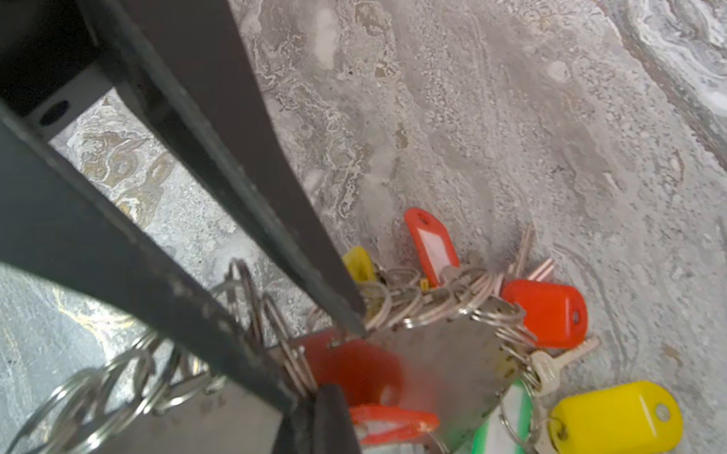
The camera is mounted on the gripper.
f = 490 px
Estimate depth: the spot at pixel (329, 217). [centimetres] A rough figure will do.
about 22 centimetres
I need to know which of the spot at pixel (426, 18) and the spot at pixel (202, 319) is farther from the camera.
the spot at pixel (426, 18)
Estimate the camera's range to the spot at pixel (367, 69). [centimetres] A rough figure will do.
about 23 centimetres
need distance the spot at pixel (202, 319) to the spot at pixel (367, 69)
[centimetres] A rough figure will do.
about 18 centimetres
